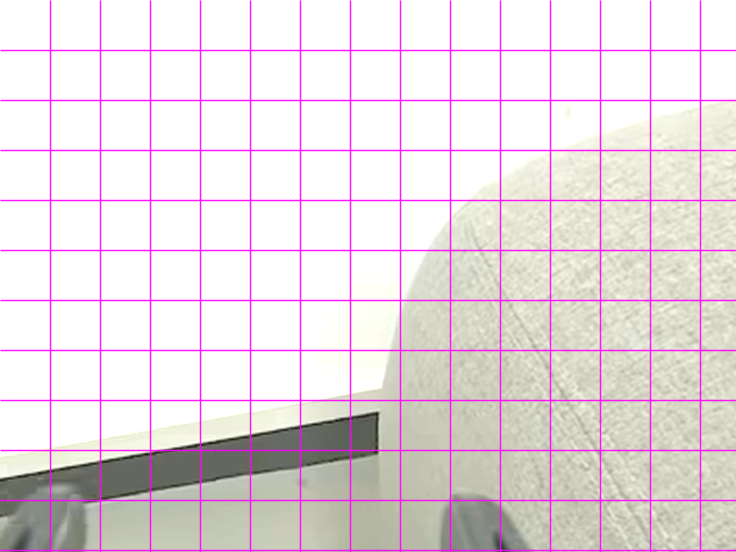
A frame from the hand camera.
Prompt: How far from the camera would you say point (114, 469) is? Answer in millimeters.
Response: 699 mm

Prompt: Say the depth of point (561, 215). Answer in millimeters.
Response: 341 mm

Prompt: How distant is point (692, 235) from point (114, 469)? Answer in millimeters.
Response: 527 mm

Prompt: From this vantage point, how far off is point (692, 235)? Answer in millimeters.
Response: 298 mm

